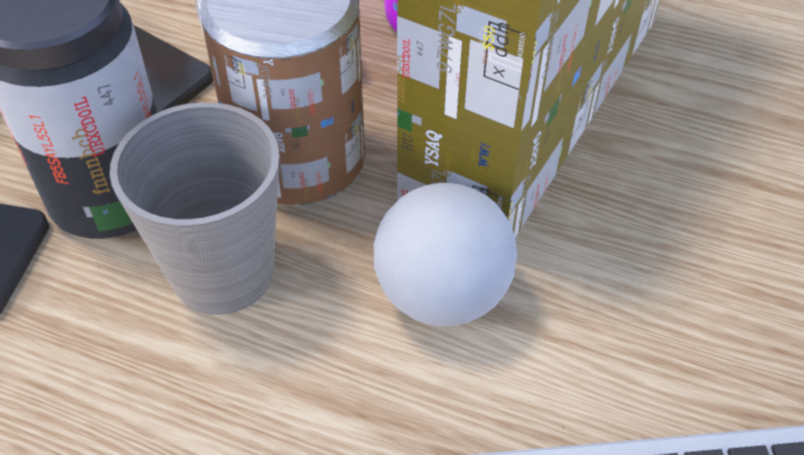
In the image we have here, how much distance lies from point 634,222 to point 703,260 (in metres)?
0.040

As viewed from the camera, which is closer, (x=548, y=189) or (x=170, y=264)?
(x=170, y=264)

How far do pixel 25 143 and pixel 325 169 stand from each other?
0.468 feet

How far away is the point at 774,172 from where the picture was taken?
50.6 cm

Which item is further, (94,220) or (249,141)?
(94,220)

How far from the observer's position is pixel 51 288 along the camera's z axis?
455 mm

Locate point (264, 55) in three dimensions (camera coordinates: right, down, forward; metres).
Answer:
(-0.061, -0.076, 0.405)

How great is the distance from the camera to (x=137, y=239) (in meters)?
0.475

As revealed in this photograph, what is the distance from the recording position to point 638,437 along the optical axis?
0.406 meters

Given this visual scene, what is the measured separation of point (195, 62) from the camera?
1.801 ft

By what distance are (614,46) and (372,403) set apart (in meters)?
0.240

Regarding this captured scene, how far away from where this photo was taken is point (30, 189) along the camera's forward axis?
19.52 inches

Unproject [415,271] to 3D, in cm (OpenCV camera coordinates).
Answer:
(0.6, 1.9, 39.8)

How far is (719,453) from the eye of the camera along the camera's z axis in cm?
38.3

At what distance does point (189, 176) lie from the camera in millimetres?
442

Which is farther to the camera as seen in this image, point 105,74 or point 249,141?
point 249,141

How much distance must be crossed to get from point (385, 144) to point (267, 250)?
0.120 m

